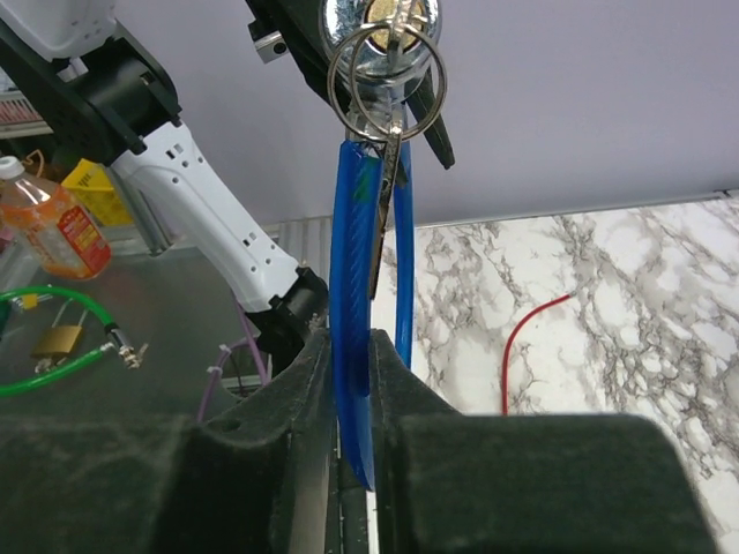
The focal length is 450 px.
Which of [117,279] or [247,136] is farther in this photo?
[117,279]

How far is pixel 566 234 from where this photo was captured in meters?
0.720

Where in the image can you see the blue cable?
(352, 266)

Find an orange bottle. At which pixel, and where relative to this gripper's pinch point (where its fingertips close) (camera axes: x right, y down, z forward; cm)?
(46, 225), offset (-45.7, -9.6, 48.8)

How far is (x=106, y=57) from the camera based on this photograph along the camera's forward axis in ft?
1.215

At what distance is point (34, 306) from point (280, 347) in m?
0.461

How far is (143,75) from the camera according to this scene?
1.258ft

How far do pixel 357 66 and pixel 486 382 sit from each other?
470 mm

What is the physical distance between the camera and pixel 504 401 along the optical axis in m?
0.535

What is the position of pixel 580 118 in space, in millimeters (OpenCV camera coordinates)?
(319, -247, 690)

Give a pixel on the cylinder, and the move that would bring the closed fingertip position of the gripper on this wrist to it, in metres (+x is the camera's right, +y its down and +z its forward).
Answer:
[381, 17], offset (0.009, -0.110, 0.006)

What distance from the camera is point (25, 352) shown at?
633 millimetres

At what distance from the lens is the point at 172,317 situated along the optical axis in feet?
2.171

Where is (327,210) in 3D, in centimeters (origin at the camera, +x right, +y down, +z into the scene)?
(-7.8, -11.9, 78.5)

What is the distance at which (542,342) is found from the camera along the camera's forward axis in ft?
1.927

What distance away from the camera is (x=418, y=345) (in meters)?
0.598

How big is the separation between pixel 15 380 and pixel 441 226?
65.5 cm

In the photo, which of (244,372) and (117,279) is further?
(117,279)

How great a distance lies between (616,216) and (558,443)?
816 mm

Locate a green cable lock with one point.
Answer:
(83,362)

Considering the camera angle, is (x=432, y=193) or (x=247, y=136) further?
(x=432, y=193)
